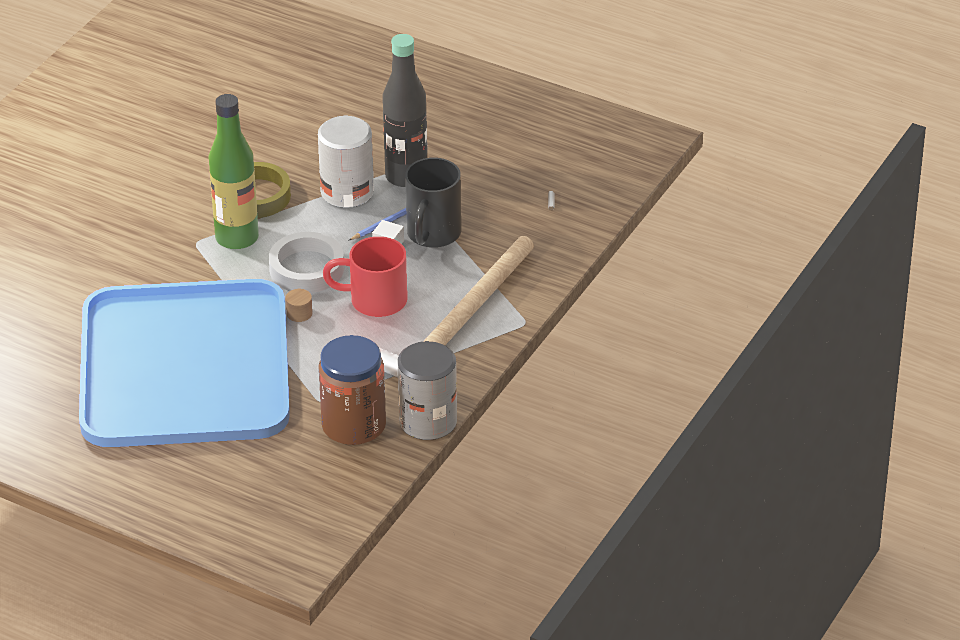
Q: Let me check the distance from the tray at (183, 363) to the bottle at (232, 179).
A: 0.27 meters.
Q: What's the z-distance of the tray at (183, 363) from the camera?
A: 4.07 meters.
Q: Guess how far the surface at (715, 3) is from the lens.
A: 5.87 meters.
